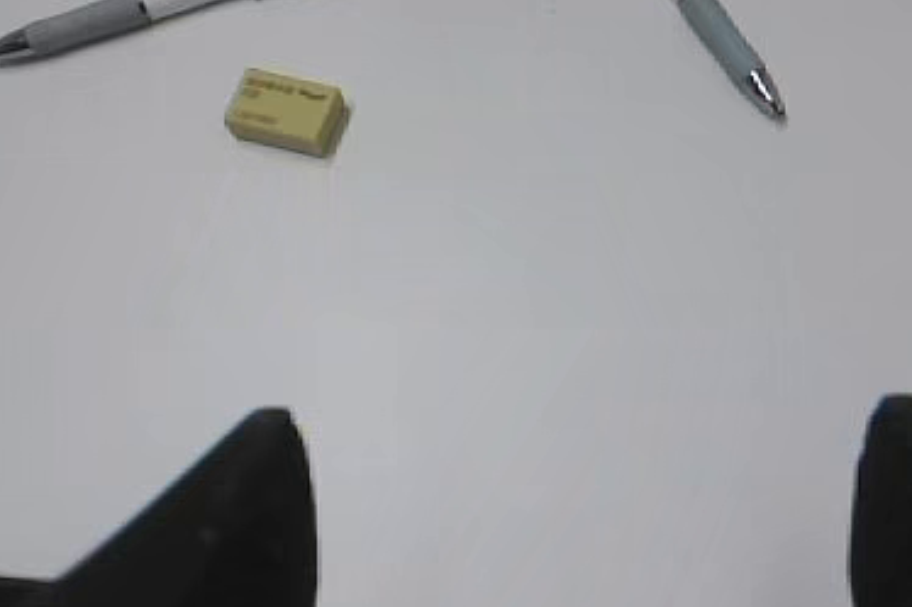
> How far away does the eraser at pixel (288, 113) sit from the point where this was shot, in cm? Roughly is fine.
38 centimeters
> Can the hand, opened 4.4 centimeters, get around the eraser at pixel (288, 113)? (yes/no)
yes
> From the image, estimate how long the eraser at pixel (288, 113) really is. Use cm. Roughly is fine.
4 centimeters
